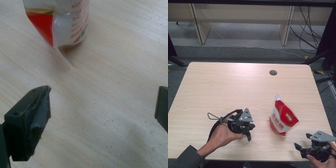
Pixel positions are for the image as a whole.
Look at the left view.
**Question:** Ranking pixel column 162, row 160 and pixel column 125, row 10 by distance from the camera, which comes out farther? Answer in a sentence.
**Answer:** Pixel column 125, row 10 is further.

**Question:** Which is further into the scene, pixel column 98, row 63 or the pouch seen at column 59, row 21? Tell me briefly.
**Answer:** Farther: pixel column 98, row 63

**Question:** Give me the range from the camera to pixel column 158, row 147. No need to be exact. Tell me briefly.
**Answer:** Roughly 5 in from the viewpoint.

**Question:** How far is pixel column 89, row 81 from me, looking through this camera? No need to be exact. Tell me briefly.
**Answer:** Roughly 6 in.

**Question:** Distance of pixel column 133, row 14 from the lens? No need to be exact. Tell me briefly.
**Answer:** 8 in from the camera.

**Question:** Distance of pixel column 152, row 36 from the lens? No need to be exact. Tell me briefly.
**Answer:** Maybe 7 in.

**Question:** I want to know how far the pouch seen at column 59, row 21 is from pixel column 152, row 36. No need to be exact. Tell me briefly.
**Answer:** Just about 5 in.

